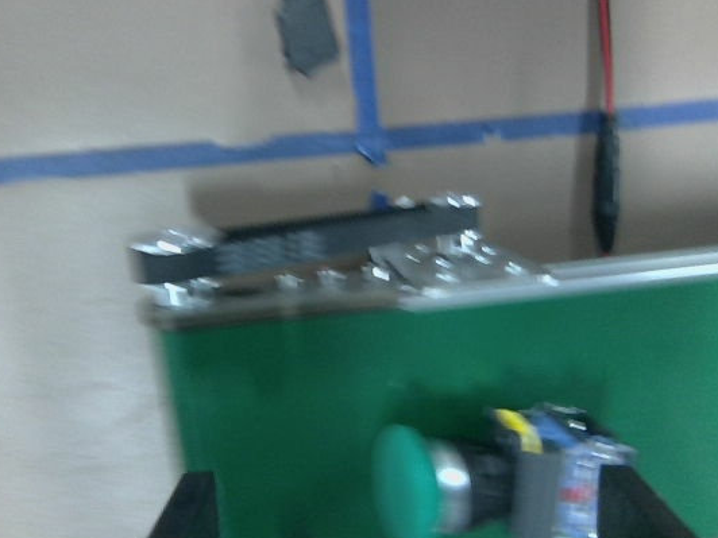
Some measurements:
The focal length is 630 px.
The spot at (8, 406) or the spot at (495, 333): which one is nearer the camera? the spot at (495, 333)
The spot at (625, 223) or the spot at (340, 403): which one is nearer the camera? the spot at (340, 403)
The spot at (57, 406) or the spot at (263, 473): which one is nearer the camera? the spot at (263, 473)
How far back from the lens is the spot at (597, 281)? approximately 233 millimetres
